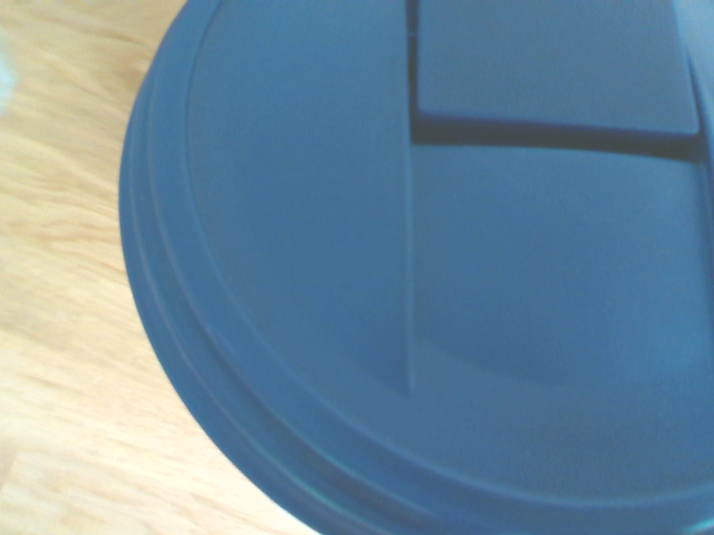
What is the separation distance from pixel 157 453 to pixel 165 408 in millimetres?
27

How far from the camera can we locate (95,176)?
43.4 centimetres

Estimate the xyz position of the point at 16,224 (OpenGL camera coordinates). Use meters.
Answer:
(-0.211, 0.023, -0.420)

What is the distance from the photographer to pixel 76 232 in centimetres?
42.6

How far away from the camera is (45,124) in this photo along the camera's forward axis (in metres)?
0.434

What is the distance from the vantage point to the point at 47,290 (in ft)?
1.376

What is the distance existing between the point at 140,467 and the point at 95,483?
0.026 metres

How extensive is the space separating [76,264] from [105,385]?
0.077 m

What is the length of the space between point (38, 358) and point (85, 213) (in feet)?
0.305

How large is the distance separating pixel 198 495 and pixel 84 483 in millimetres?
68

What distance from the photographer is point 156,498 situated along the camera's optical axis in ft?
1.383

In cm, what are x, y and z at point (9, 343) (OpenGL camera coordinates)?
(-21.0, -5.0, -41.2)

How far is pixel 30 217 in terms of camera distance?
1.387ft

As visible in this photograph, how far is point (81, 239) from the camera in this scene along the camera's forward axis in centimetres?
42.6

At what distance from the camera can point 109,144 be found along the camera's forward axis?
0.439 metres

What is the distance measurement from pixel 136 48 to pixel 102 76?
1.15 inches

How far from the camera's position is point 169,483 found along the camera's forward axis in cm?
42.4

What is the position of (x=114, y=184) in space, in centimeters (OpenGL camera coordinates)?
(-15.7, 4.9, -43.7)
